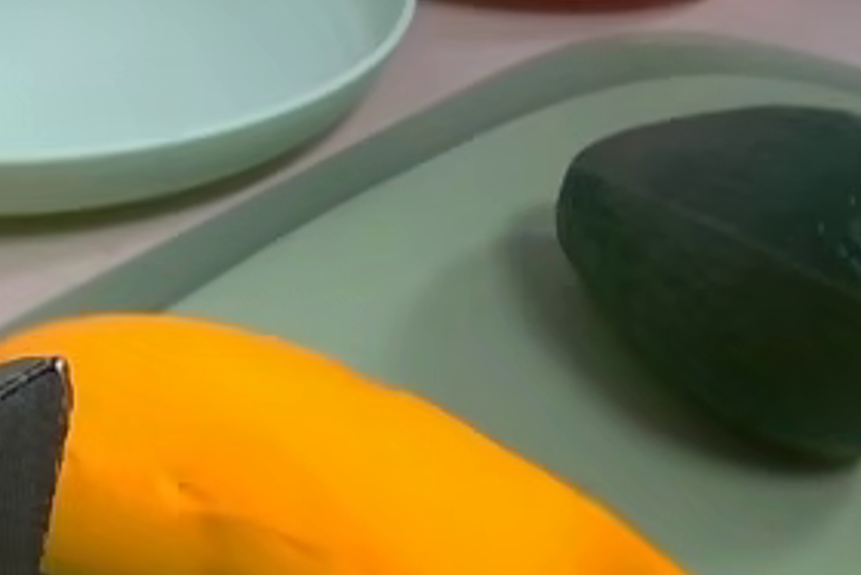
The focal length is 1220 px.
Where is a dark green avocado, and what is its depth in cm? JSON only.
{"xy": [767, 253], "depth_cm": 18.9}
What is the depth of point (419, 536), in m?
0.142
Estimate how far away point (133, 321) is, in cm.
17.6
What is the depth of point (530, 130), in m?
0.294
